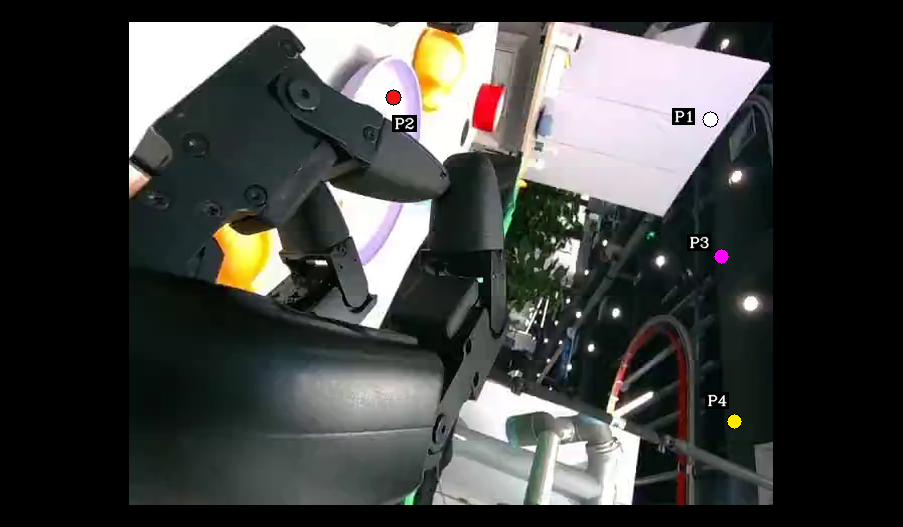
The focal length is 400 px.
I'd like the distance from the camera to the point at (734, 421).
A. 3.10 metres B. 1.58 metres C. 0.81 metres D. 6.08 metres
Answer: A.
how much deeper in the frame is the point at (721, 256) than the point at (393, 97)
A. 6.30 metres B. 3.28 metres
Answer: B.
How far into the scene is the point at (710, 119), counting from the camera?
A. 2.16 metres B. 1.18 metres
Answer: A.
